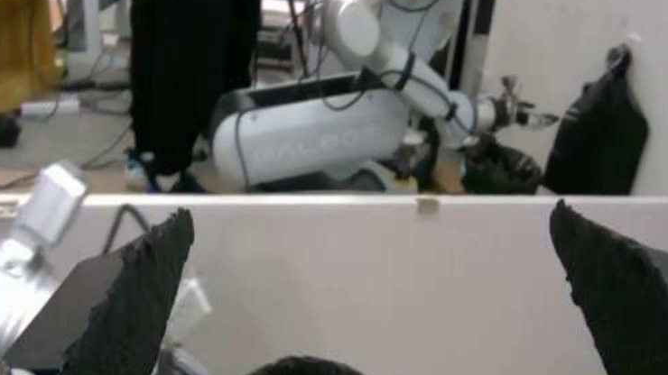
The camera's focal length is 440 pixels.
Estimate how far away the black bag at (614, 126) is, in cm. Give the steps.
Physical size ~ 26.5 cm
Opposite edges: (566, 111), (647, 137)
Size in the image = sqrt((647 - 566)**2 + (137 - 111)**2) = 85 px
Depth = focal length * physical size / size in the image = 440 * 26.5 / 85 = 137.2 cm
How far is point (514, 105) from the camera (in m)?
1.154
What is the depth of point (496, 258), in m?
0.935
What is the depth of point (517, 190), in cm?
148.3
